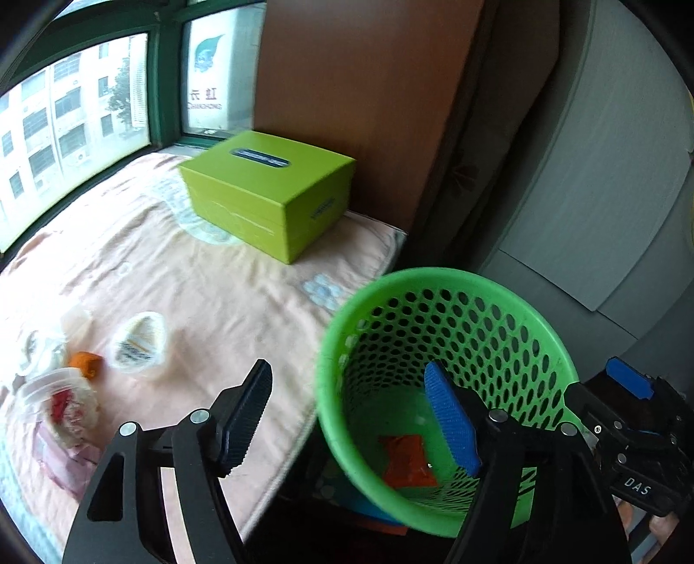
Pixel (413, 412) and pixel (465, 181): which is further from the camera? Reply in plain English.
Out of pixel (413, 412) and pixel (465, 181), the one further from the camera is pixel (465, 181).
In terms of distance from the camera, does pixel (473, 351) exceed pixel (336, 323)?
Yes
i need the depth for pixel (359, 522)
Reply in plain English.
In this image, the depth of pixel (359, 522) is roughly 0.299 m.
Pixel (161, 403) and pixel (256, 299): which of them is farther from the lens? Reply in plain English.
Of pixel (161, 403) and pixel (256, 299), the one sitting further away is pixel (256, 299).
